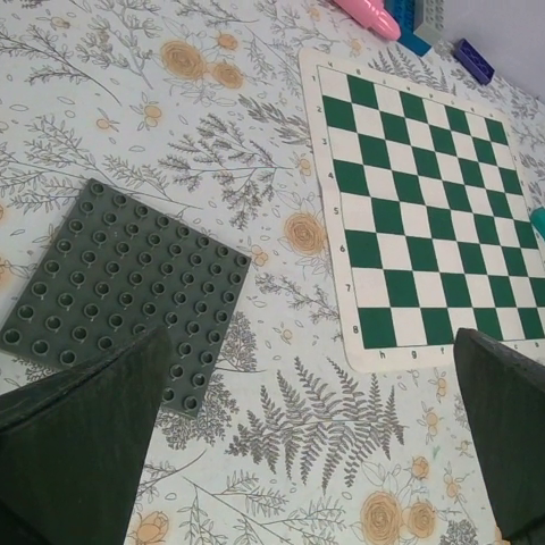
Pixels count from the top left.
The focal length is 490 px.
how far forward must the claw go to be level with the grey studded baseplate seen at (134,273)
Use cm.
12.9 centimeters in the pointing direction.

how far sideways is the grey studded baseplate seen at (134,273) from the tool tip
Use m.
I'd say 0.119 meters left.

